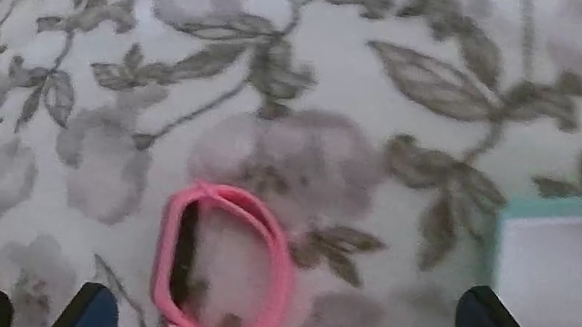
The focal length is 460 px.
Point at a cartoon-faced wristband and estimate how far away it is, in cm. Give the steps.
Pixel: (177, 233)
Edges: (155, 260), (293, 283)
Span in pixels = √((293 − 155)² + (283 − 260)²) = 140 px
Real span ≈ 5.0 cm
Distance = focal length × real span / span in pixels = 460 × 5.0 / 140 = 16.4 cm
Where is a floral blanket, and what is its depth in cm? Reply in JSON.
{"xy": [383, 29], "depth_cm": 19.7}
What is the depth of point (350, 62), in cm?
19.4
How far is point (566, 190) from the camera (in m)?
0.15
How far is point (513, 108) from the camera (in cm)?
17.1
